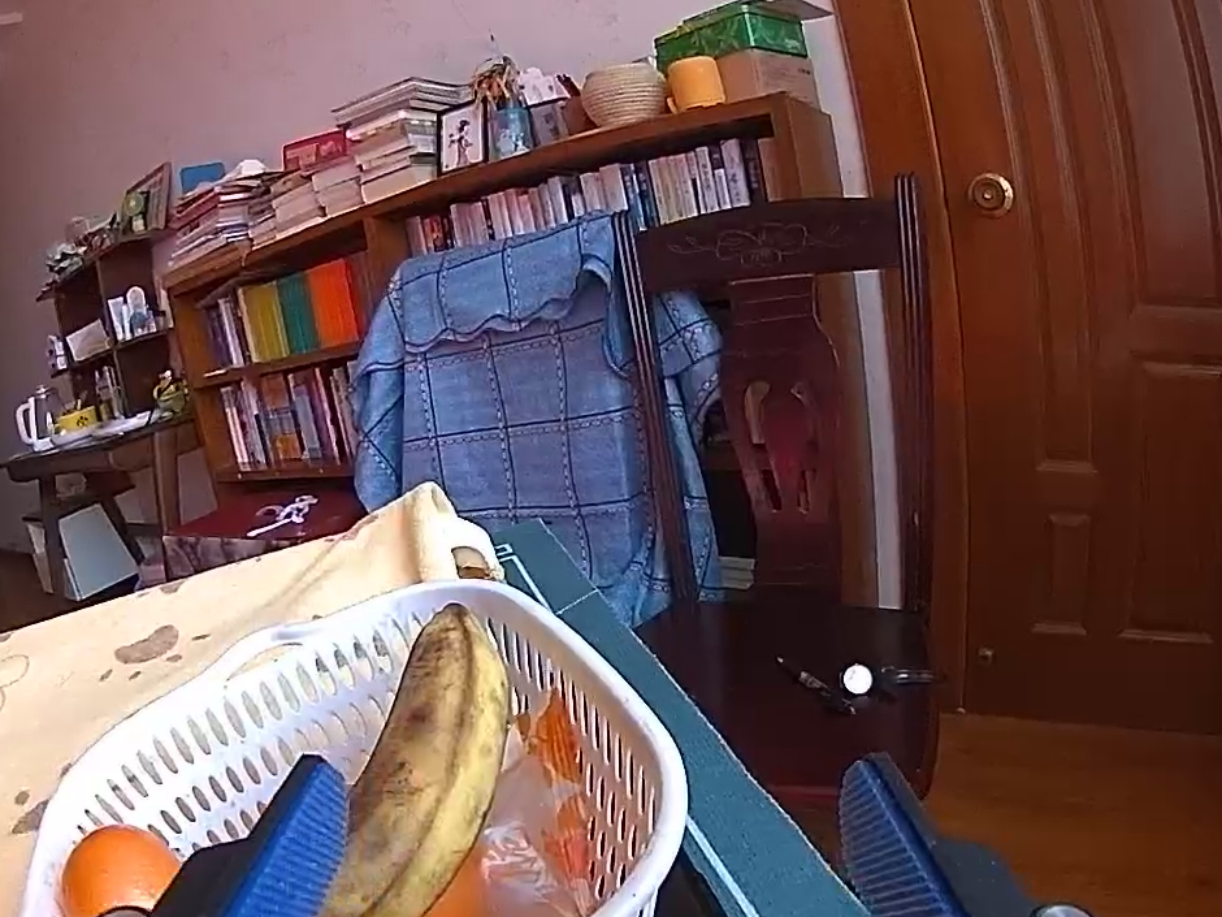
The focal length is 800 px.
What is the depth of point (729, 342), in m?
1.001
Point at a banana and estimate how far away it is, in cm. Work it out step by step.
Pixel: (417, 801)
Edge pixels: (361, 773), (480, 825)
Span in pixels = sqrt((480 - 361)**2 + (825 - 773)**2) = 130 px
Actual span ~ 3.0 cm
Distance from the camera = focal length * actual span / span in pixels = 800 * 3.0 / 130 = 18.5 cm
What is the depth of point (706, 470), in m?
1.150
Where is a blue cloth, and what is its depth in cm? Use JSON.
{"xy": [490, 390], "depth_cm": 121.4}
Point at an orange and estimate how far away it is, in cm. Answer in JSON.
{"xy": [115, 866], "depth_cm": 16.7}
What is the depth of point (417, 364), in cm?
125.8
